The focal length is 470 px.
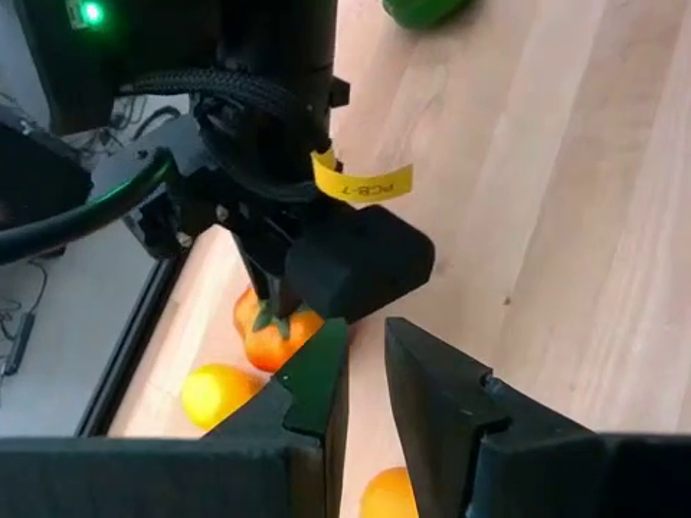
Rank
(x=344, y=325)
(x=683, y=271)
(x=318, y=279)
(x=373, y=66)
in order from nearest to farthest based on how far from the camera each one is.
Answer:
(x=344, y=325) < (x=318, y=279) < (x=683, y=271) < (x=373, y=66)

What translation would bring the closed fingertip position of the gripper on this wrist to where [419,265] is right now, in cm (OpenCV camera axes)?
(2.9, -1.7, 10.3)

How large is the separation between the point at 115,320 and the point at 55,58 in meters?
1.875

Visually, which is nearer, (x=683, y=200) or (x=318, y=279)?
(x=318, y=279)

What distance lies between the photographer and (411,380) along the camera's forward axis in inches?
3.19

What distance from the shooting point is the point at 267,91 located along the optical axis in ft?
0.583

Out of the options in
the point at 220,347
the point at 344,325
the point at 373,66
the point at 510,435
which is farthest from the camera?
the point at 373,66

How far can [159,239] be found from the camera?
0.203 meters

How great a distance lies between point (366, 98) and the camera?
0.420 m

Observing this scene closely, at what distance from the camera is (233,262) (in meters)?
0.423

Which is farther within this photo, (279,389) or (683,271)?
(683,271)

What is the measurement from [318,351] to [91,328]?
6.775 ft

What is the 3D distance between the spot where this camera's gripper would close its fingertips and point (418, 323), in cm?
21.7

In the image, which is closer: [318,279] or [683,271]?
[318,279]

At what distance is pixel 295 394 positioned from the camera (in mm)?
68

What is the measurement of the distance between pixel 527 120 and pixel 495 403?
1.039 feet

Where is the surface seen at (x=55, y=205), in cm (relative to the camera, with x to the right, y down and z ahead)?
(-137.8, -25.6, 212.7)

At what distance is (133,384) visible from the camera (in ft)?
1.404

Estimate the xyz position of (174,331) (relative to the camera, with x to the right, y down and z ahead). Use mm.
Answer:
(-160, 68, 427)

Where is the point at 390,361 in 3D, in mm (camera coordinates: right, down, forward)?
(9, 21, 96)

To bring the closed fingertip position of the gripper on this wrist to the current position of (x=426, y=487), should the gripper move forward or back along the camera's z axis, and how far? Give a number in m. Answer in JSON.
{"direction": "back", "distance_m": 0.033}

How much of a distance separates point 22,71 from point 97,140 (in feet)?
8.559

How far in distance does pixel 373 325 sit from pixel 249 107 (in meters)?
0.194

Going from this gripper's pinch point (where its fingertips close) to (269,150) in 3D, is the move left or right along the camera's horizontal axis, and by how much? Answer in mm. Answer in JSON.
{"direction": "left", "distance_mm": 37}

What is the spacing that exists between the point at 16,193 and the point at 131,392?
2057 mm

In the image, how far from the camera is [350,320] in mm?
203

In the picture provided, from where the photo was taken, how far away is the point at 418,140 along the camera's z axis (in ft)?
1.236
